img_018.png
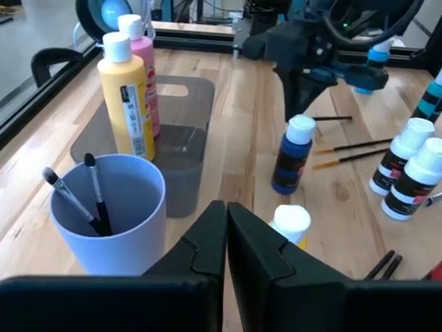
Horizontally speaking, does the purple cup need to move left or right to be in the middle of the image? Right
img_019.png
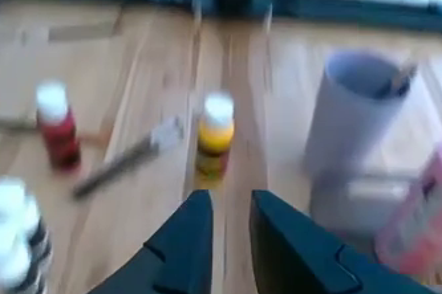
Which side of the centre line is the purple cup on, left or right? Right
